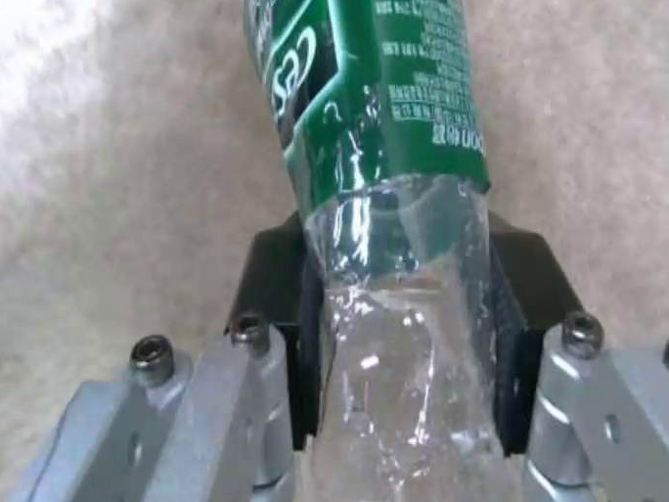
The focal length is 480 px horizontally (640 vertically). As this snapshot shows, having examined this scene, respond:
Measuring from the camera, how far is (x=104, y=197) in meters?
0.350

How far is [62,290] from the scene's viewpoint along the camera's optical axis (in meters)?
0.328

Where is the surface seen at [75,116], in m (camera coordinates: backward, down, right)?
(-0.383, -0.080, -0.206)

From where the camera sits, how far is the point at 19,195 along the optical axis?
36.2cm

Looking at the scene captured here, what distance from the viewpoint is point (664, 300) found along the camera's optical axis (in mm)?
266

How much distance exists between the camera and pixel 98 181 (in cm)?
35.6

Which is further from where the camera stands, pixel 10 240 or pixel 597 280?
pixel 10 240

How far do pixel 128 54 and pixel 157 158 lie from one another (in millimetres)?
93

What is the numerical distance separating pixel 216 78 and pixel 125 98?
75 millimetres

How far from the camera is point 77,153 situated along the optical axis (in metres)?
0.369

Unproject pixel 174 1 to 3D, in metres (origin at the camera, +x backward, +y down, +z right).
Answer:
(-0.414, -0.162, -0.139)

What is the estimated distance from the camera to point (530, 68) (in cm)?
33.6

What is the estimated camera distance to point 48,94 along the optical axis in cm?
39.7

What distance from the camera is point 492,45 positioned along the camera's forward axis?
0.348 meters

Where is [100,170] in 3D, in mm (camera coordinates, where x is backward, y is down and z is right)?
(-359, -45, -174)

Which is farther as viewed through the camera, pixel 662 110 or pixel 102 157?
pixel 102 157

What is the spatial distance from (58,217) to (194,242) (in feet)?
0.356

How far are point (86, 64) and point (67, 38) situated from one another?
3.5 centimetres

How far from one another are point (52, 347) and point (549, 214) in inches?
12.71

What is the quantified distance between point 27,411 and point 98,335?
0.052 metres
